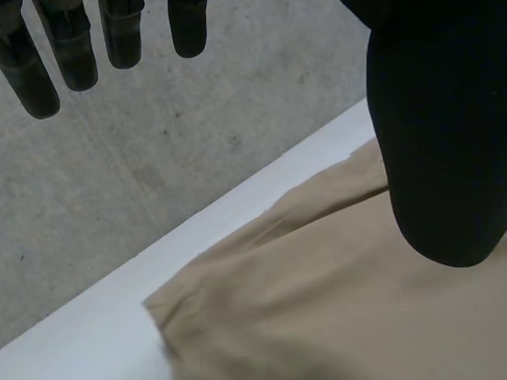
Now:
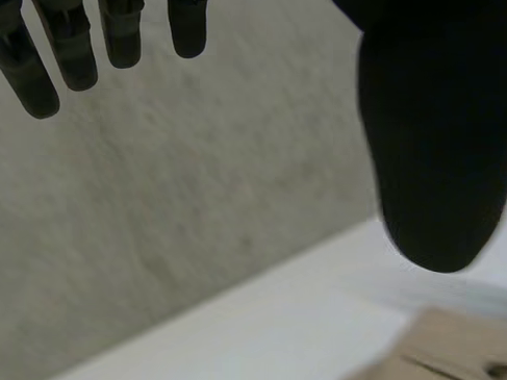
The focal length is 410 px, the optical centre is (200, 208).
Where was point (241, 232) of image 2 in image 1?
[228, 131]
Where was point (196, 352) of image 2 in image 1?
[200, 242]
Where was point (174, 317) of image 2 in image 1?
[175, 225]
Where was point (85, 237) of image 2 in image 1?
[68, 155]
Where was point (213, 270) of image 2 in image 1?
[207, 173]
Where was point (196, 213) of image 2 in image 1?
[178, 117]
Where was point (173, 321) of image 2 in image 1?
[175, 229]
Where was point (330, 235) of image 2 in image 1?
[321, 124]
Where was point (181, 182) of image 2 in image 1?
[157, 86]
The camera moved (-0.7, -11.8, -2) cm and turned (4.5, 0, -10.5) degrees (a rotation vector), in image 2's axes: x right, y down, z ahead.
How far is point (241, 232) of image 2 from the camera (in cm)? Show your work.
In image 1: (228, 131)
Lens distortion: small
With the camera's turn undone = (228, 131) rotated by (-4.5, 0, 10.5) degrees = (238, 170)
Disparity in y = 170 − 232 = -62 px
Pixels from centre = 170 − 208 = -38 px
Depth = (focal length × move down − pixels from centre × move ahead) / disparity = (410 × (-11.8) − (-38) × (-2)) / (-62) = (-4838 − 76) / (-62) = -4914 / (-62) = 79.3 cm
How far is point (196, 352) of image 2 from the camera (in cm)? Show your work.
In image 1: (200, 242)
Lens distortion: small
With the camera's turn undone = (200, 242) rotated by (-4.5, 0, 10.5) degrees = (191, 274)
Disparity in y = 274 − 352 = -78 px
Pixels from centre = 274 − 208 = 66 px
Depth = (focal length × move down − pixels from centre × move ahead) / disparity = (410 × (-11.8) − 66 × (-2)) / (-78) = (-4838 − (-132)) / (-78) = -4706 / (-78) = 60.3 cm
